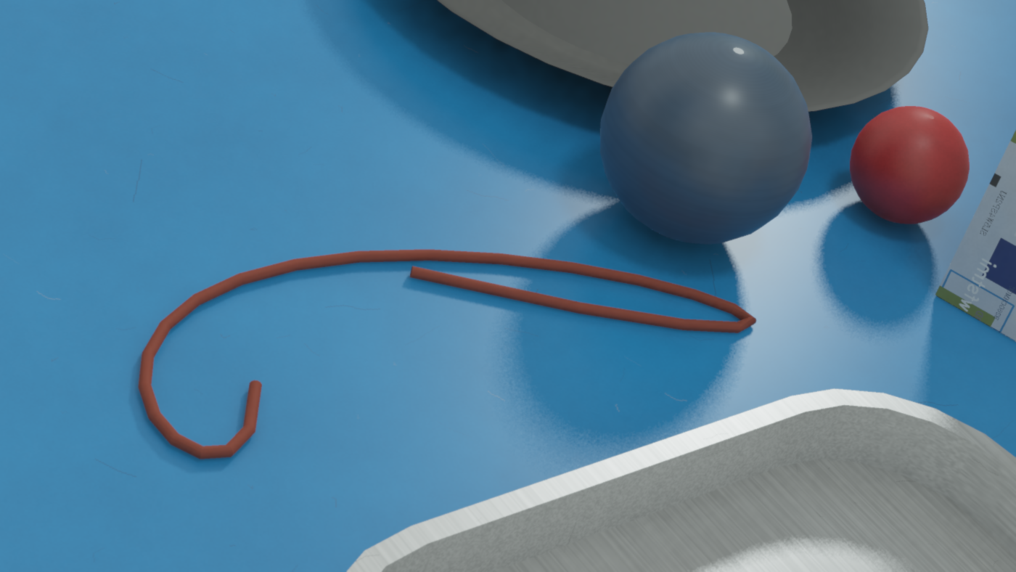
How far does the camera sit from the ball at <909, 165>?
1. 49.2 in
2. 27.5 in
2.
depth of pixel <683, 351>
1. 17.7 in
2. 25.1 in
2.
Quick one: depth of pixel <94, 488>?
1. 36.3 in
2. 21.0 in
2.
